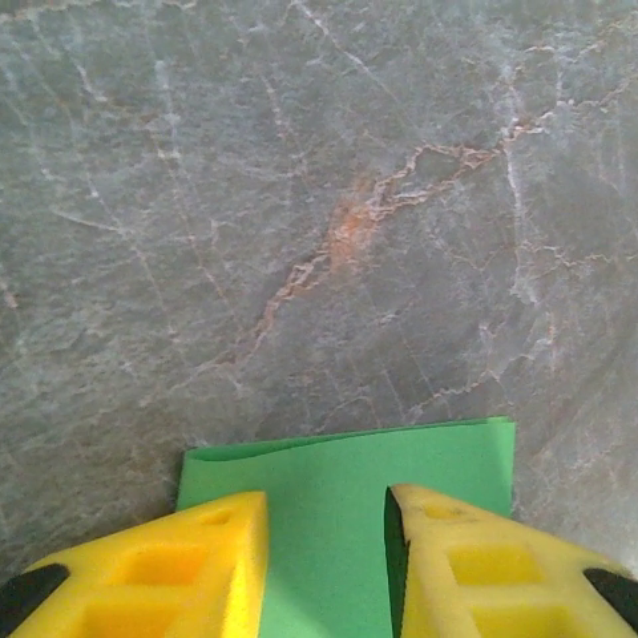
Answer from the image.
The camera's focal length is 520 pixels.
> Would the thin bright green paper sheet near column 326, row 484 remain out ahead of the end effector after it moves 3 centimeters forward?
No
